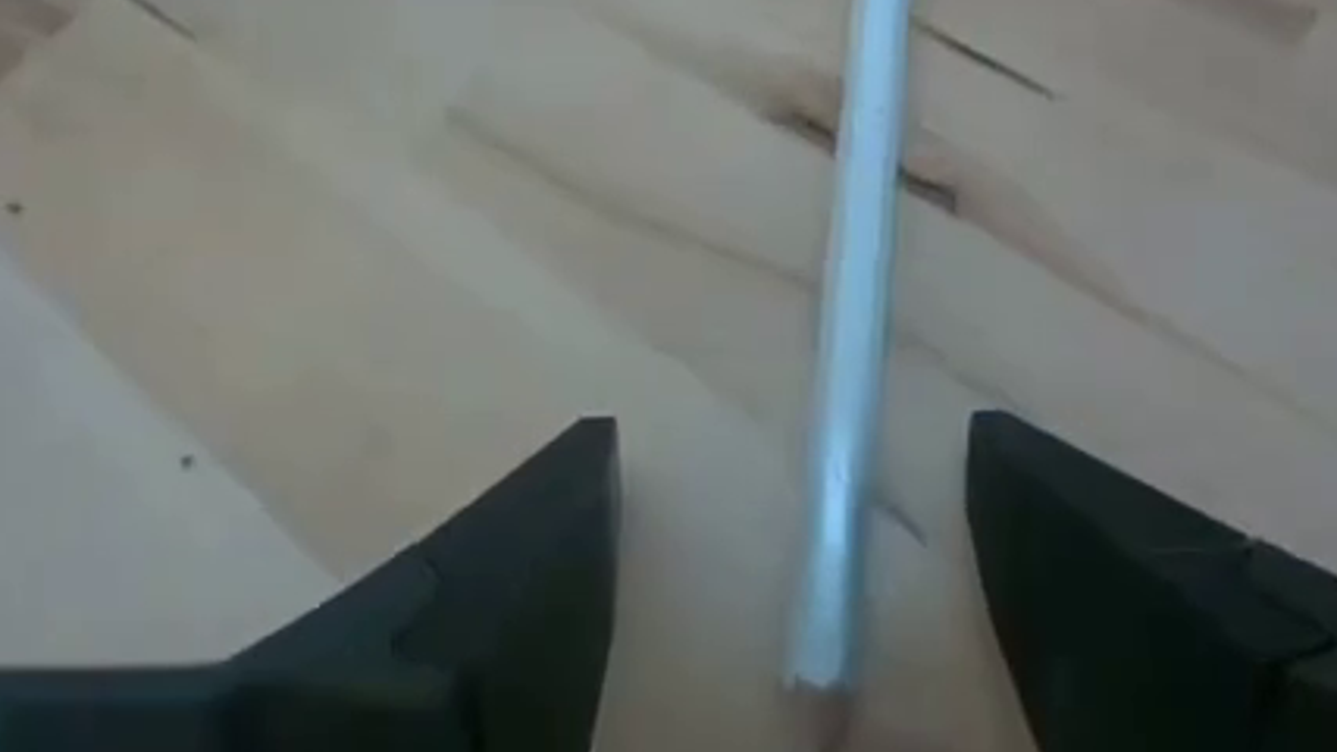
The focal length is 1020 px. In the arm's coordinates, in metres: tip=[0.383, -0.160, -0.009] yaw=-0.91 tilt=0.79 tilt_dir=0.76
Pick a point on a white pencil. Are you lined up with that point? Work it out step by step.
White pencil: at (853, 242)
Where the gripper would land if lowered straight down: (797, 456)
Gap right in the picture: about 0.007 m
Gap up in the picture: about 0.026 m
Picture right, in the arm's axes = (cos(yaw), sin(yaw)) = (cos(-0.91), sin(-0.91)) = (0.614, -0.790)
Picture up, in the arm's axes = (-sin(yaw), cos(yaw)) = (0.790, 0.614)
Move = gap right * picture right + gap up * picture up = 0.007 * (0.614, -0.790) + 0.026 * (0.790, 0.614) = (0.025, 0.010) m
New position = tip + move = (0.383, -0.160) + (0.025, 0.010) = (0.408, -0.150) m
Length of the move = sqrt(0.025^2 + 0.010^2) = 0.027 m
Lined up (within 0.02 m)? 0.027 >= 0.02, so no
